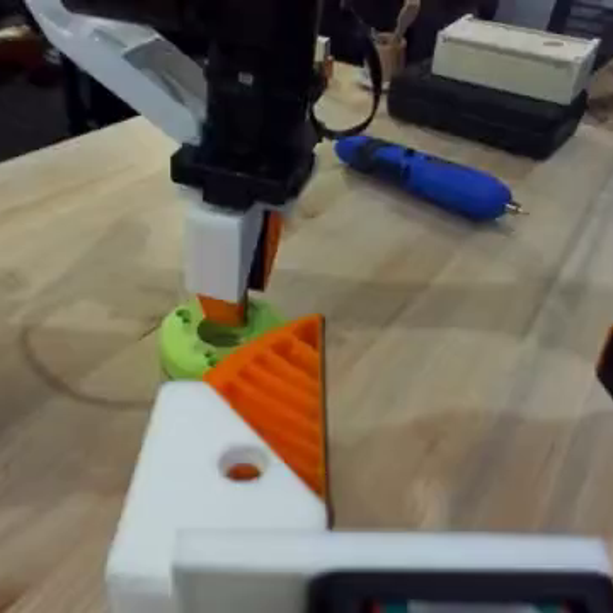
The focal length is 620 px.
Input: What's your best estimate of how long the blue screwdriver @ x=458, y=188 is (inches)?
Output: I'd put the blue screwdriver @ x=458, y=188 at 8.4 inches.
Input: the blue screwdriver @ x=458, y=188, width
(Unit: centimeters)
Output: 4.1 centimeters wide.
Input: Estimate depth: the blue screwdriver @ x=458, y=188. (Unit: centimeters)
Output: Maybe 61.2 centimeters.
